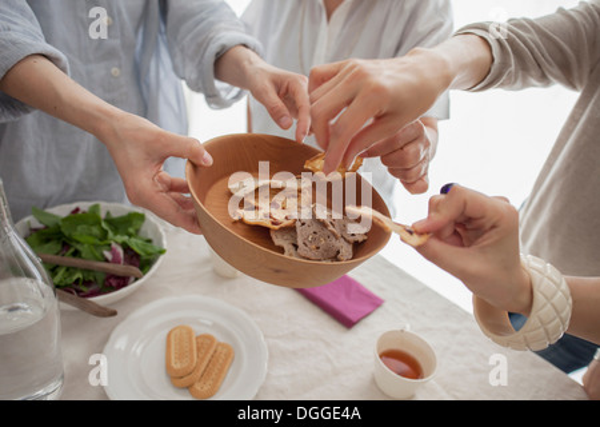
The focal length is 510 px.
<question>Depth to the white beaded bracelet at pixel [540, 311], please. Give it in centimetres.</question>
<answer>49.8 cm</answer>
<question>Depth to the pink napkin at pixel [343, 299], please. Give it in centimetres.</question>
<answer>76.6 cm</answer>
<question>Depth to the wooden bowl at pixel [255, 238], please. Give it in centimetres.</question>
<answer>56.6 cm</answer>
